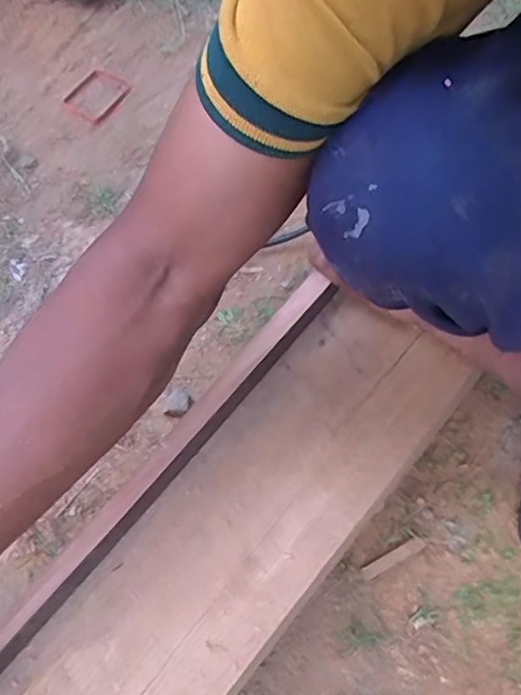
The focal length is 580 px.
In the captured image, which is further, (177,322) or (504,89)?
(177,322)

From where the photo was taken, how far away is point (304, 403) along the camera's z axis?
46.5 cm

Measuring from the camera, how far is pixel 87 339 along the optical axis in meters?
0.316

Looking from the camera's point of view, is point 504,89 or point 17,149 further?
point 17,149

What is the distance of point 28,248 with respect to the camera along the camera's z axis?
0.644m

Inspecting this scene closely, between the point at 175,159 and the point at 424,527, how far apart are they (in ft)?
1.230

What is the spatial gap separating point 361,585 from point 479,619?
0.313 ft

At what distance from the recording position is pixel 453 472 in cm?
52.4

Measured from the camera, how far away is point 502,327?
0.298 metres

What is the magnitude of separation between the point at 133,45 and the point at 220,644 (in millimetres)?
748

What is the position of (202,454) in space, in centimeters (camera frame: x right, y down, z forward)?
(-4.7, 8.5, 45.0)

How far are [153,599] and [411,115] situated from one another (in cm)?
33.5

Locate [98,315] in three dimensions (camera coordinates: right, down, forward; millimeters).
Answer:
(-89, -17, 317)

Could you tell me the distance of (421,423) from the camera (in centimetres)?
45.7

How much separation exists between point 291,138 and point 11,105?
2.024 feet

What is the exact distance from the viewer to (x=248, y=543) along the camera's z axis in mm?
407

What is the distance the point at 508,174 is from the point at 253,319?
1.205 ft

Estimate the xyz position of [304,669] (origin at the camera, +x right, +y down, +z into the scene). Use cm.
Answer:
(3.5, 26.0, 44.6)

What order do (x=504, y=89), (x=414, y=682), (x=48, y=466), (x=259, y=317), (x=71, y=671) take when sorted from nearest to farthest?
(x=504, y=89), (x=48, y=466), (x=71, y=671), (x=414, y=682), (x=259, y=317)

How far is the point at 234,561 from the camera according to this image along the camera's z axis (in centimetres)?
40.2

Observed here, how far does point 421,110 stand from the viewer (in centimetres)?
26.4

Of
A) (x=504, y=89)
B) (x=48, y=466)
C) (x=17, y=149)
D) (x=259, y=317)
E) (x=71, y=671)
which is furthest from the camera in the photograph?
(x=17, y=149)

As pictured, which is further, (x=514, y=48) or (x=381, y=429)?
(x=381, y=429)
